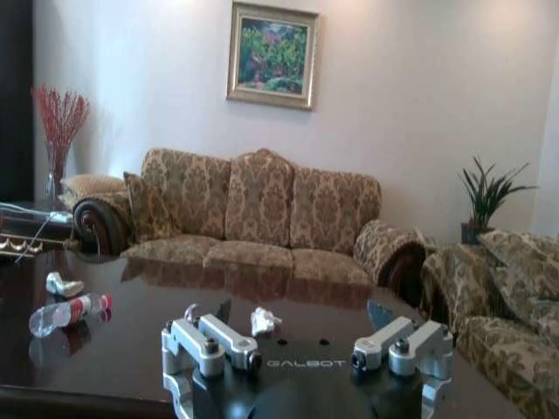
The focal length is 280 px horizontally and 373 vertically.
<question>What's the camera's distance to the spot at x=311, y=277?</question>
<answer>Around 1.78 meters.</answer>
<question>Is the spot at x=420, y=188 or the spot at x=79, y=394 the nearer one?</question>
<answer>The spot at x=79, y=394.</answer>
<question>closest to cam between the spot at x=166, y=303 and the spot at x=118, y=127?</question>
<answer>The spot at x=166, y=303.</answer>
<question>Not the pixel distance, the real one: how far is the spot at x=435, y=239 from the spot at x=118, y=127?</question>
<answer>Around 3.11 meters.</answer>
<question>Give me the depth of the spot at x=188, y=44.</question>
<answer>Around 2.62 meters.</answer>
<question>Measure how far the spot at x=79, y=394 and the spot at x=166, y=303 are from each other.</question>
<answer>Around 0.42 meters.</answer>
